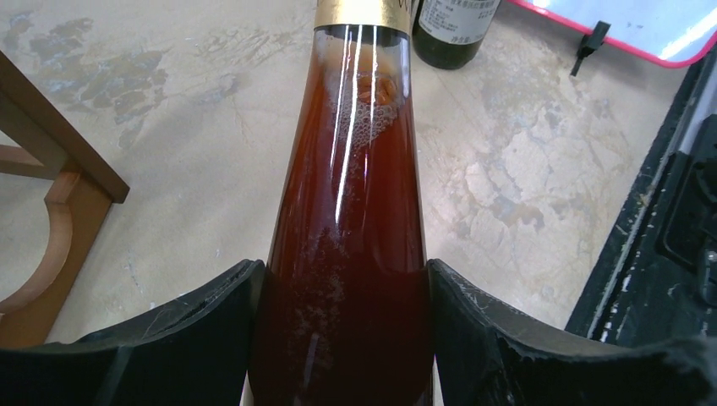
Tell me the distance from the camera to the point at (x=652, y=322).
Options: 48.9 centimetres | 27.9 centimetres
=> 27.9 centimetres
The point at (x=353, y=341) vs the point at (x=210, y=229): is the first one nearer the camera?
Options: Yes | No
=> Yes
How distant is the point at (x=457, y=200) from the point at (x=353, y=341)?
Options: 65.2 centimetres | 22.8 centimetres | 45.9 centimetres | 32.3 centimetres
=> 22.8 centimetres
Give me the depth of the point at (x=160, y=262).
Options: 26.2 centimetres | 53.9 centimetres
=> 26.2 centimetres
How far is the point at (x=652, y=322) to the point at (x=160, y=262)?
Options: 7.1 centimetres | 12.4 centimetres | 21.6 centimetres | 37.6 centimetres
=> 37.6 centimetres
